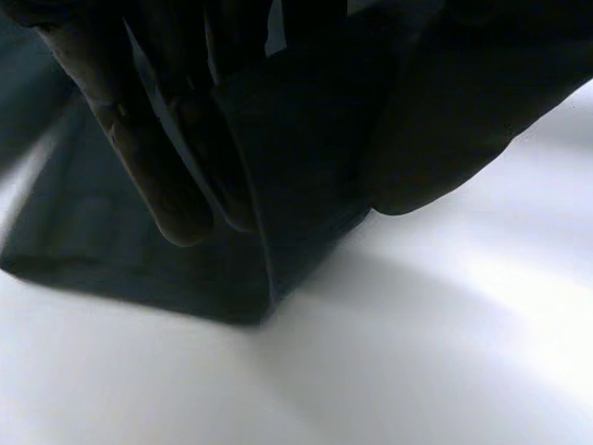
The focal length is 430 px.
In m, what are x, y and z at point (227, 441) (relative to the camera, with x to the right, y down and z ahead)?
(-0.051, 0.163, 0.312)

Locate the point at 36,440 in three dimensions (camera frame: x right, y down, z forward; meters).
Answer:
(-0.206, 0.173, 0.331)

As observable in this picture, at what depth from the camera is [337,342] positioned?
0.334 metres

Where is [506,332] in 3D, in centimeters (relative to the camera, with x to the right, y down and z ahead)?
(16.0, 8.4, 32.2)

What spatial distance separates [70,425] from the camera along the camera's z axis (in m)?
0.333

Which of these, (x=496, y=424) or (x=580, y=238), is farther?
(x=580, y=238)

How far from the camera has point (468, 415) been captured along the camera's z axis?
300 millimetres

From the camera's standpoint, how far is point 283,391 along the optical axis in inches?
12.72

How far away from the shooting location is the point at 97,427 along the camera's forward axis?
33.0cm

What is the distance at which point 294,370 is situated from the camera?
0.329 metres

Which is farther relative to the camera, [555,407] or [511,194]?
[511,194]

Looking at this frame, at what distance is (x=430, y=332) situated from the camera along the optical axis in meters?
0.329

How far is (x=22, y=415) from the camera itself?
342 mm

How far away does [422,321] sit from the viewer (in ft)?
1.095

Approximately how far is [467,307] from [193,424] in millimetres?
231

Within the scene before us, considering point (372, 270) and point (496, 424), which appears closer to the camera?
point (496, 424)

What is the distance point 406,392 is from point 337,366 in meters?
0.054

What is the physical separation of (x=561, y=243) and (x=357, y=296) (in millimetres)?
173

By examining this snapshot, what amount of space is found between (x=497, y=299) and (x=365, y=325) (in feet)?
0.348

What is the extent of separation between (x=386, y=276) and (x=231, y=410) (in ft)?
0.532

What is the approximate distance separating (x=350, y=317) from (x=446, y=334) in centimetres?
7.4
